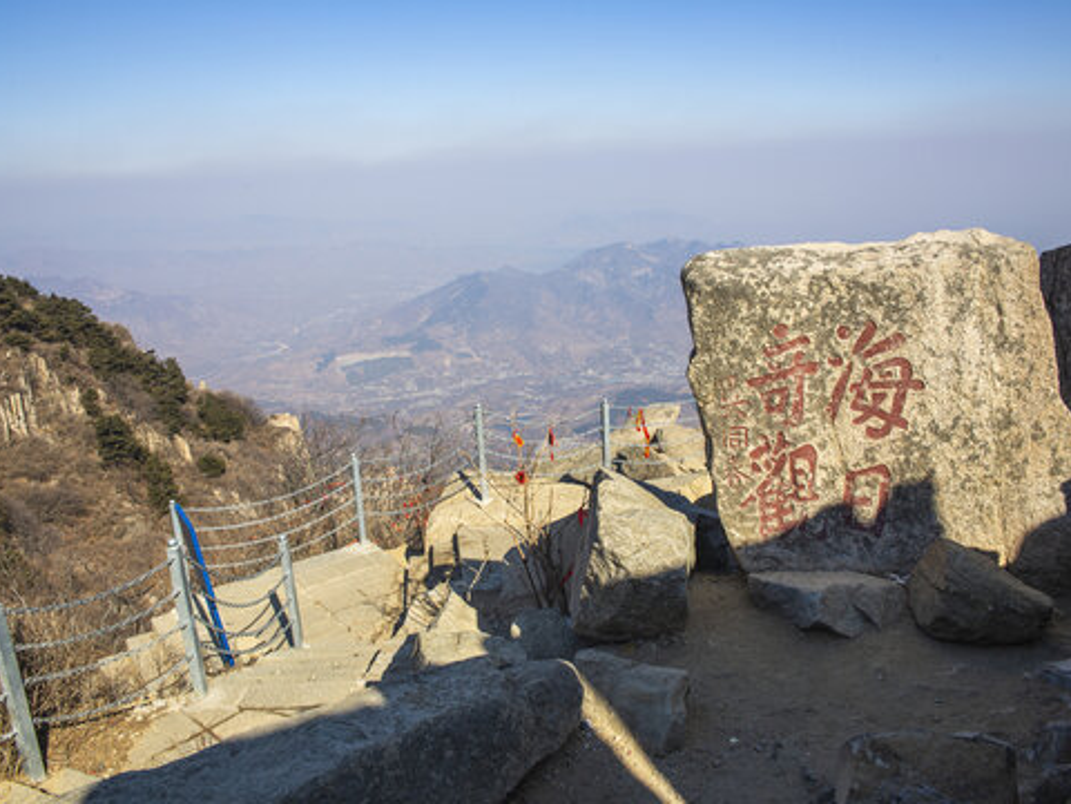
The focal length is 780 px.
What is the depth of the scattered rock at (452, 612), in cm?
530.3
